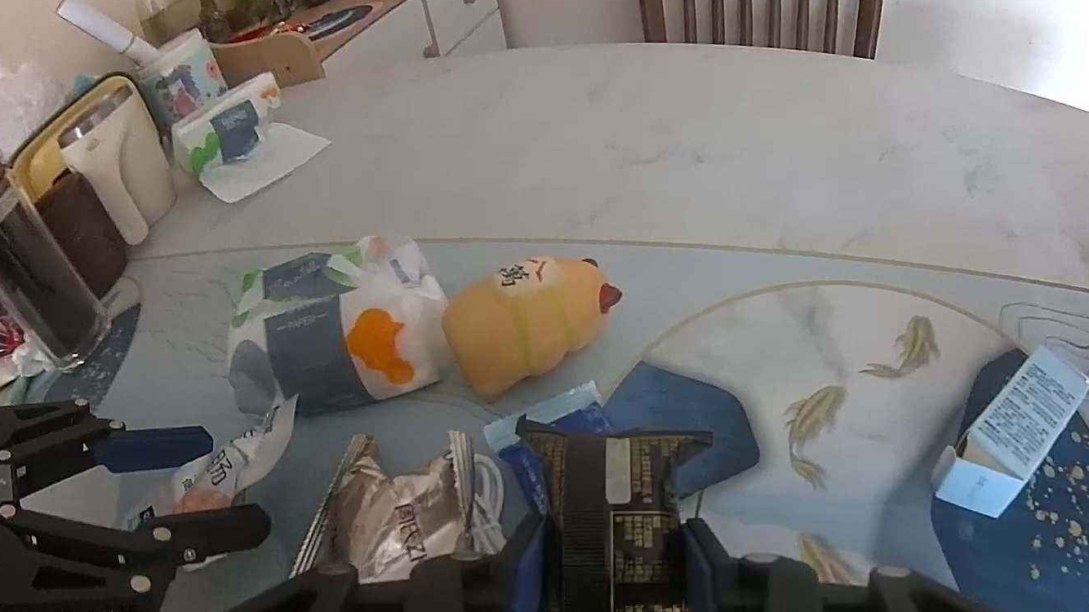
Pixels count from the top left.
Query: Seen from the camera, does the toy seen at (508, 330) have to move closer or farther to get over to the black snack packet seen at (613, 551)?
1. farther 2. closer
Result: 2
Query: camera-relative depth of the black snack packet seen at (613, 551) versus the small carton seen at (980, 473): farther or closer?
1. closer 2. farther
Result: 1
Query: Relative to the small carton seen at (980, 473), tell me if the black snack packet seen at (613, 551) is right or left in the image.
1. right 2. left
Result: 2
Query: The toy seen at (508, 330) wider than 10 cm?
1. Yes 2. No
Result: 2
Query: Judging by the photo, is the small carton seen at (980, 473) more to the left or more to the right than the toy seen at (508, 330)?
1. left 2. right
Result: 2
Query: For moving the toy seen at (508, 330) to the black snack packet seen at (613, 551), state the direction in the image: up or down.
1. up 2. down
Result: 2
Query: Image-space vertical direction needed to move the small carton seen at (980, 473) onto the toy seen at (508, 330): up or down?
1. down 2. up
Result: 2
